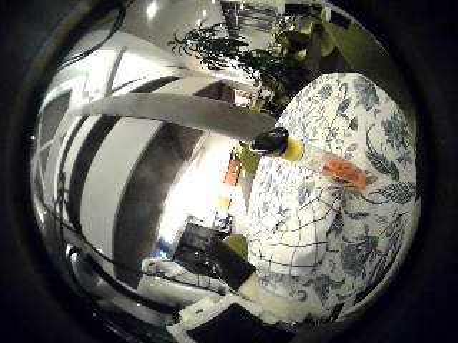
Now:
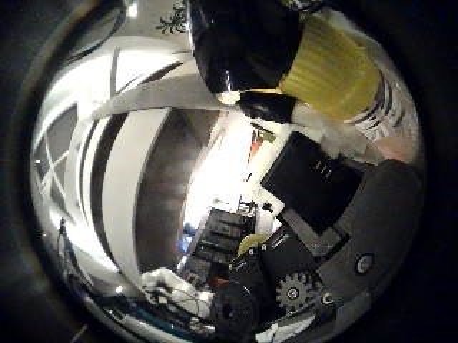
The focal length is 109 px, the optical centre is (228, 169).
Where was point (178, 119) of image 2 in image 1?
[167, 131]
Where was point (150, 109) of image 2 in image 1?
[143, 118]
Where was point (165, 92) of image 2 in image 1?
[161, 106]
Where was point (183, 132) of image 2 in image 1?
[170, 144]
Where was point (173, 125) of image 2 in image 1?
[163, 136]
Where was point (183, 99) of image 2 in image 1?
[177, 116]
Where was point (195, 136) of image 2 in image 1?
[179, 150]
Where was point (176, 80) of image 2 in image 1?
[173, 98]
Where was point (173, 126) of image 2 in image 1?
[162, 137]
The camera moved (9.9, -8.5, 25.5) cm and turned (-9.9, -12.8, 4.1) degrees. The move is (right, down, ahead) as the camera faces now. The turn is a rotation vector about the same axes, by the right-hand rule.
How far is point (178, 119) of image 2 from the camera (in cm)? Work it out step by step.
Same point in image 1: (167, 131)
Lens distortion: too large to triangulate
Depth ≈ 191.0 cm
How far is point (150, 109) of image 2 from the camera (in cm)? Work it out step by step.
Same point in image 1: (143, 118)
Lens distortion: too large to triangulate
Depth ≈ 174.0 cm
